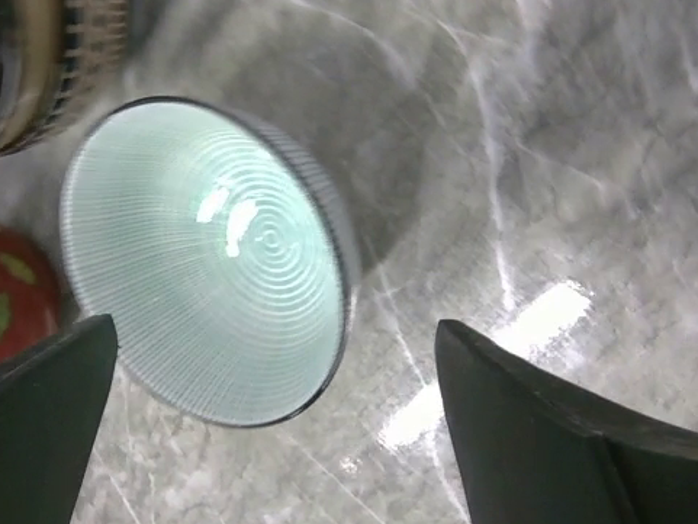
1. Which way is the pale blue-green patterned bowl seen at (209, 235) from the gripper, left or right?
left
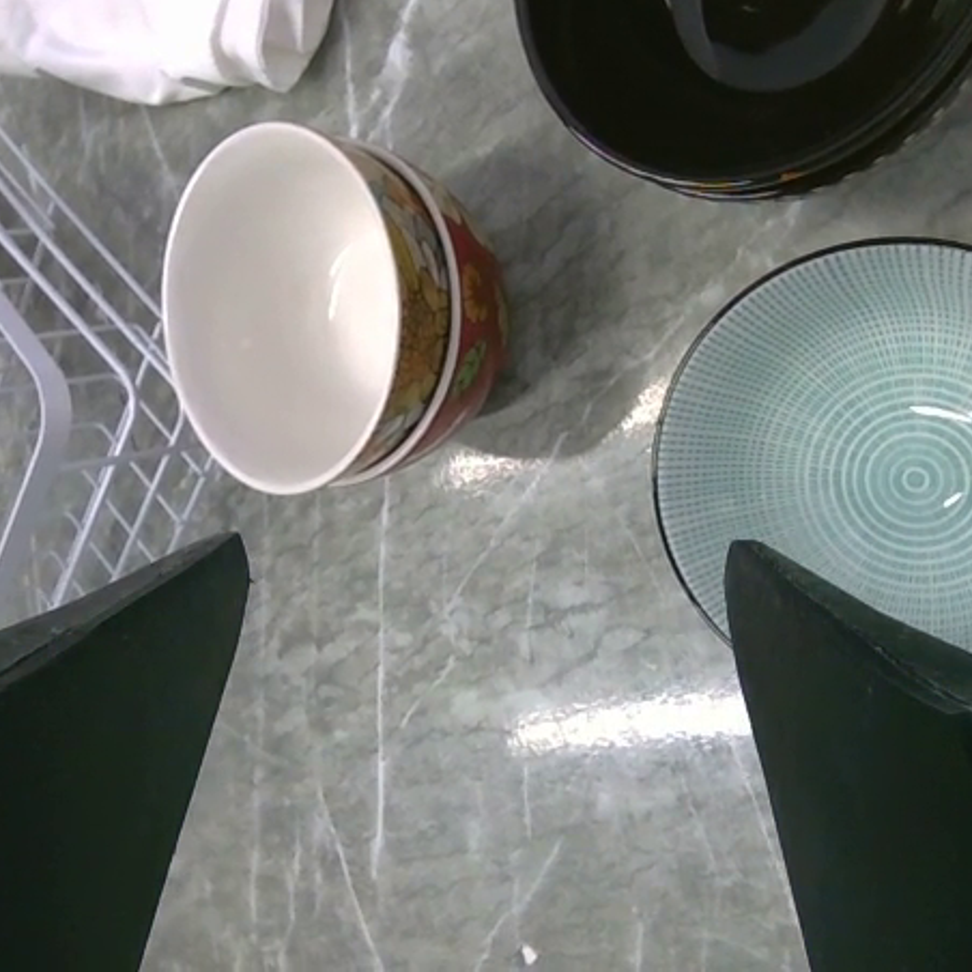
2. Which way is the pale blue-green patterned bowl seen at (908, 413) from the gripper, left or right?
right
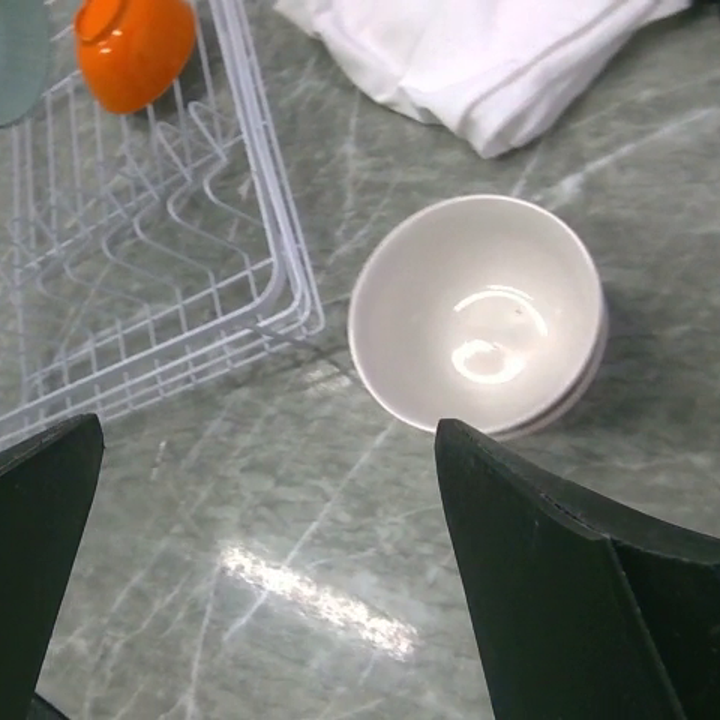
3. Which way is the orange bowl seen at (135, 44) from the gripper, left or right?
left
